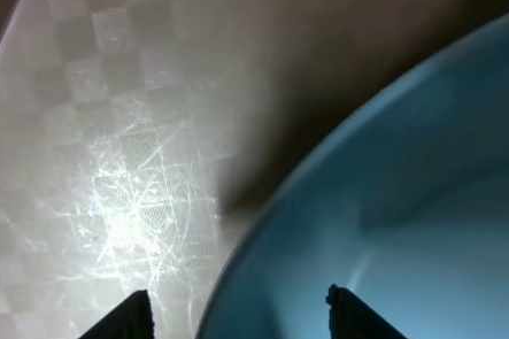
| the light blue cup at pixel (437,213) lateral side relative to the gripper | right |
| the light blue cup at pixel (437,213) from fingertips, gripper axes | 54 mm right / 23 mm up / 15 mm forward |
